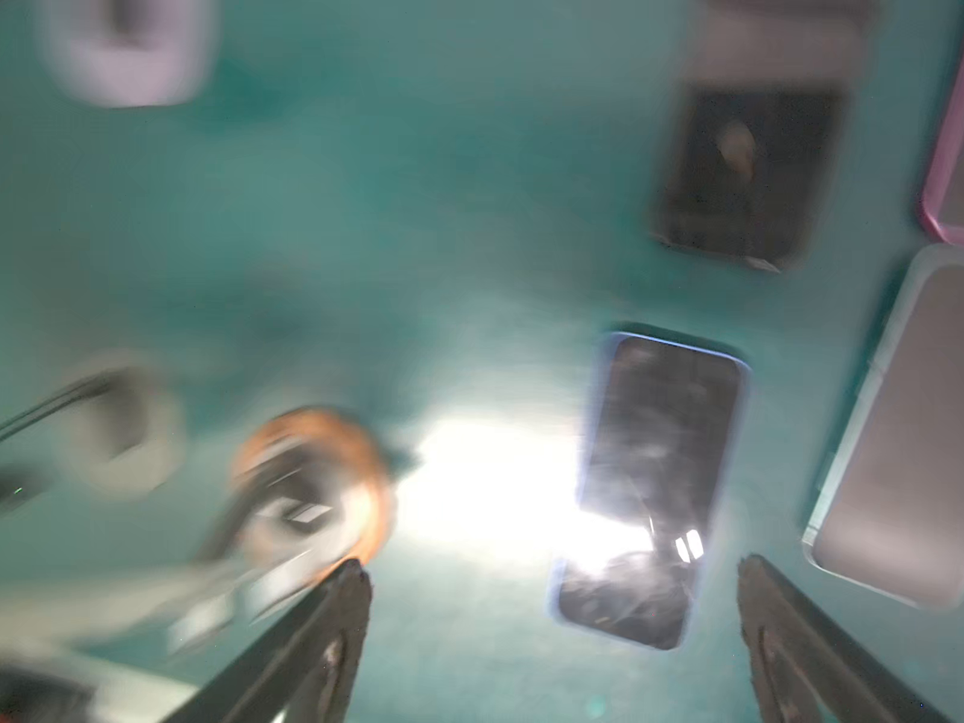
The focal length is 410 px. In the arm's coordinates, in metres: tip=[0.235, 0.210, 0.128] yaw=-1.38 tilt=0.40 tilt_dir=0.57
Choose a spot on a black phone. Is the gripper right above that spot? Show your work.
Black phone: at (776, 56)
Going straight down, the gripper lands at: (572, 438)
Offset right in the picture ≈ 0.089 m
Offset up in the picture ≈ 0.171 m
Picture right, in the arm's axes = (cos(yaw), sin(yaw)) = (cos(-1.38), sin(-1.38)) = (0.190, -0.982)
Picture up, in the arm's axes = (-sin(yaw), cos(yaw)) = (0.982, 0.190)
Move = offset right × picture right + offset up × picture up = 0.089 × (0.190, -0.982) + 0.171 × (0.982, 0.190) = (0.185, -0.055) m
Target = tip + move = (0.235, 0.210) + (0.185, -0.055) = (0.420, 0.155) m
Distance to move = √(0.185² + (-0.055)²) = 0.193 m
Lined up (within 0.02 m)? 0.193 ≥ 0.02, so no
